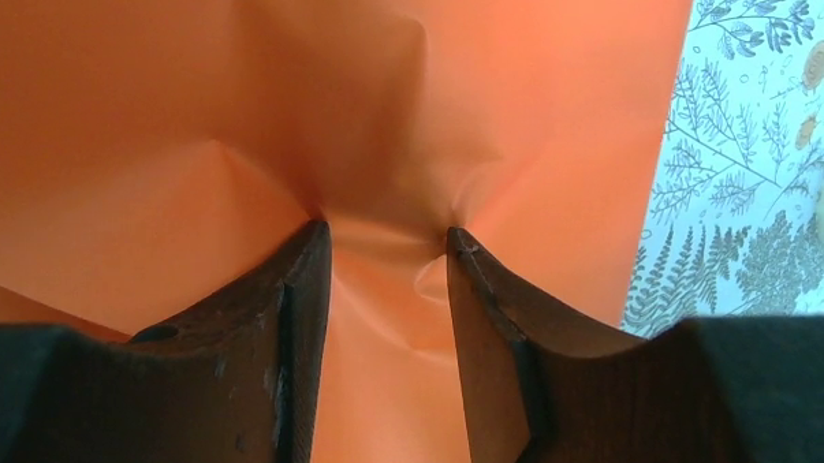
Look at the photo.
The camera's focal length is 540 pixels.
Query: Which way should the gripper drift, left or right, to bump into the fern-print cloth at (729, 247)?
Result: right
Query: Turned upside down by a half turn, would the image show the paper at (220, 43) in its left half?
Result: no
